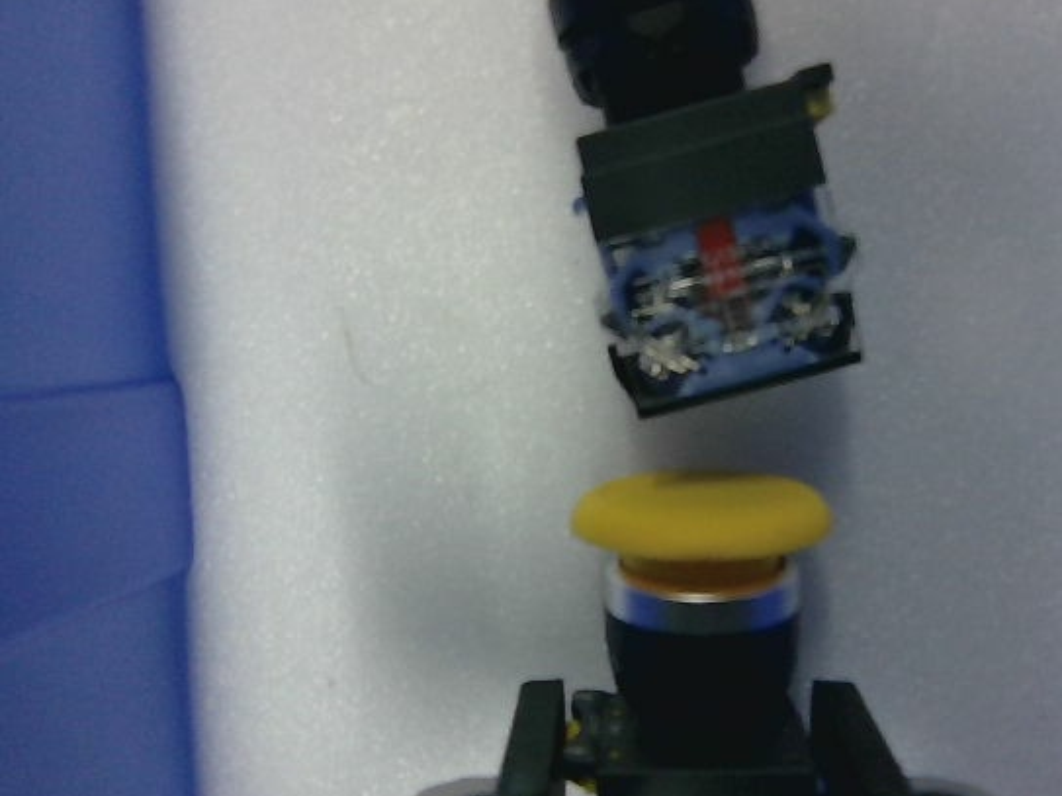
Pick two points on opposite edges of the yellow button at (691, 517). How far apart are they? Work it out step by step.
Real span ≈ 3.8 cm
Endpoints: (574, 517), (830, 517)
Apparent span = 830 − 574 = 256 px
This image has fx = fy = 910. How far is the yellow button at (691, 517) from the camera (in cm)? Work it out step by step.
Distance from the camera = focal length × real span / apparent span = 910 × 3.8 / 256 = 13.5 cm
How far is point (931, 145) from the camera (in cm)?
14.9
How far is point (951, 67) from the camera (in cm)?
14.8
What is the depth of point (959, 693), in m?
0.155
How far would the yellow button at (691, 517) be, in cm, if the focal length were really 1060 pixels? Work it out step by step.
Distance from the camera = focal length × real span / apparent span = 1060 × 3.8 / 256 = 15.7 cm
